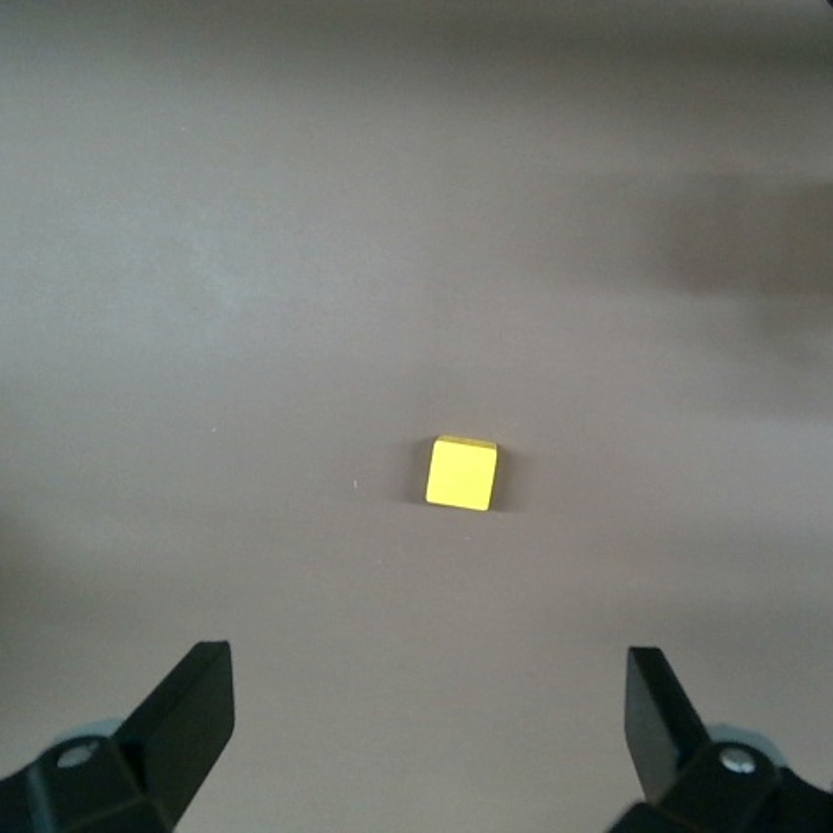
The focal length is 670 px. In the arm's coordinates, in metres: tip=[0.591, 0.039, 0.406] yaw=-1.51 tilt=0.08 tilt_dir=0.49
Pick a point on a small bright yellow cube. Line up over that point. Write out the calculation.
Small bright yellow cube: pixel (462, 467)
Going straight down, the gripper lands at: (478, 476)
Offset right in the image ≈ -0.013 m
Offset up in the image ≈ 0.008 m
Image right, in the arm's axes = (cos(yaw), sin(yaw)) = (cos(-1.51), sin(-1.51)) = (0.061, -0.998)
Image up, in the arm's axes = (-sin(yaw), cos(yaw)) = (0.998, 0.061)
Move = offset right · image right + offset up · image up = -0.013 · (0.061, -0.998) + 0.008 · (0.998, 0.061) = (0.007, 0.013) m
Target = tip + move = (0.591, 0.039) + (0.007, 0.013) = (0.598, 0.052) m
Length of the move = √(0.007² + 0.013²) = 0.015 m
Lined up already (within 0.02 m)? 0.015 < 0.02, so yes
